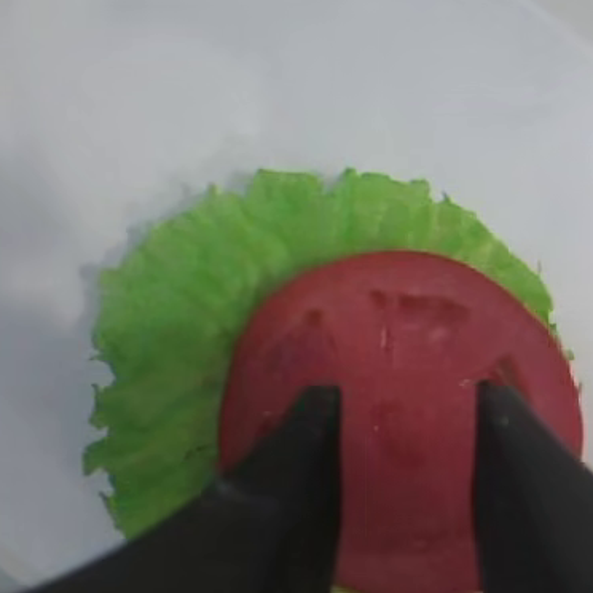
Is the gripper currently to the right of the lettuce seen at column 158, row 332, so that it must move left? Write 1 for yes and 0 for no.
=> 1
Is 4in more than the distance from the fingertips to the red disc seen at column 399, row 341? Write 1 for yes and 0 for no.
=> 1
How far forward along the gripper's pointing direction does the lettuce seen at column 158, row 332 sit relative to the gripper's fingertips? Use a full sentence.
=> Moving straight along its axis, the tool tip reaches the level of the lettuce seen at column 158, row 332 after 6.7cm.
